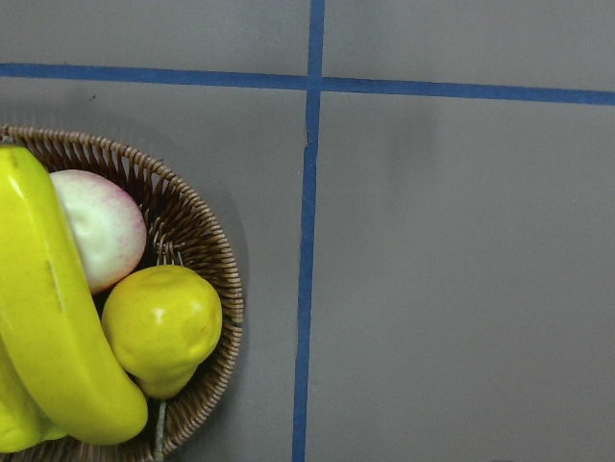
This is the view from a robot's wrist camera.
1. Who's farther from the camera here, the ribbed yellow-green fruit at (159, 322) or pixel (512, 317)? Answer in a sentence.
Pixel (512, 317) is further away.
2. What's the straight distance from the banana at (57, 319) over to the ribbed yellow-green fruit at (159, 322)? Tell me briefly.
Roughly 0.052 metres.
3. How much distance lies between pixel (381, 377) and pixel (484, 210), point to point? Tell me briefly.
Just about 0.151 metres.
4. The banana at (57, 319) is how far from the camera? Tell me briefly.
Estimated at 0.214 metres.
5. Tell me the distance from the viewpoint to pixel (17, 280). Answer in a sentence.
That's 0.207 metres.
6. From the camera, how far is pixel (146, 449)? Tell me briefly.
0.293 metres, roughly.
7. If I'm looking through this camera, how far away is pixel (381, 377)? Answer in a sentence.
It's about 0.344 metres away.
